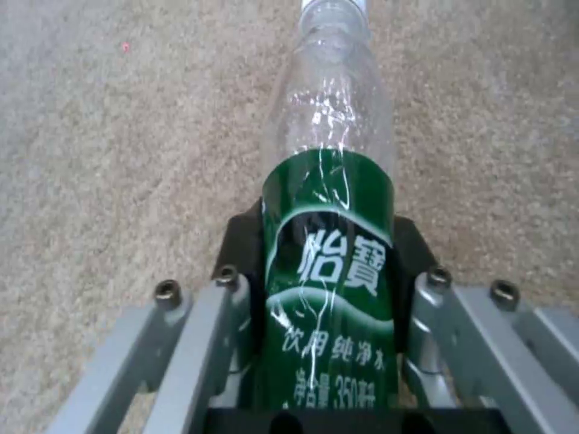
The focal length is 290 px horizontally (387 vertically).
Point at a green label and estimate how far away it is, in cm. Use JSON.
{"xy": [329, 356], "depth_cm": 8.0}
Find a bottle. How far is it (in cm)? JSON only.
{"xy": [329, 151], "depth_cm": 10.1}
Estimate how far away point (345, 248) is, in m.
0.090
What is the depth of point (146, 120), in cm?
22.2
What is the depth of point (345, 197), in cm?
9.6
